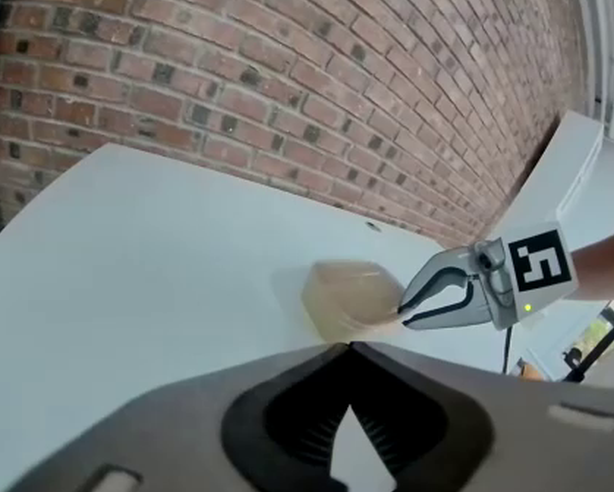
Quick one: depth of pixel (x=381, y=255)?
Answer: 20.7 in.
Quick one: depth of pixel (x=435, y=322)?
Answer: 8.7 in.
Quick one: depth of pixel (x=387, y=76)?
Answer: 18.5 in.
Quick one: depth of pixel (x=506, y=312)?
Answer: 6.8 in.
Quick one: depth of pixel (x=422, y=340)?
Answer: 12.2 in.
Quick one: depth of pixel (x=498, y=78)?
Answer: 20.6 in.
